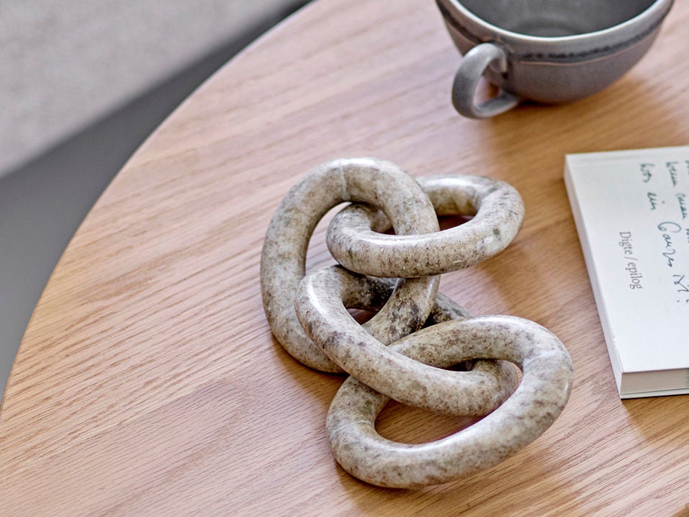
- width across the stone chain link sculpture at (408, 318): 11cm
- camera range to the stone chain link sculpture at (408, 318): 121cm
